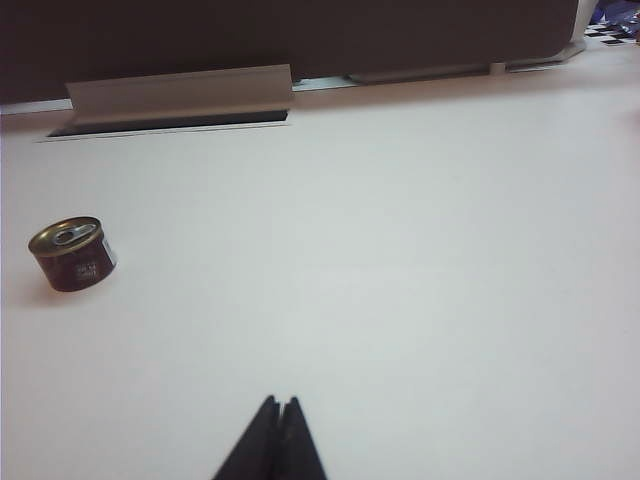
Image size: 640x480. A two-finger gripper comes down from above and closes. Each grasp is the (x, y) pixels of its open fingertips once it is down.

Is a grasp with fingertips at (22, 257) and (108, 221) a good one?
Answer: No

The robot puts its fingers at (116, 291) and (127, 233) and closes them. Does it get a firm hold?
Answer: No

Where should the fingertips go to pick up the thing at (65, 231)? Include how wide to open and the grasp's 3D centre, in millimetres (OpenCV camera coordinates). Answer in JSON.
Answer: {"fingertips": [[30, 283], [125, 244]], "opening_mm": 76, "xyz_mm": [-204, 21, 379]}

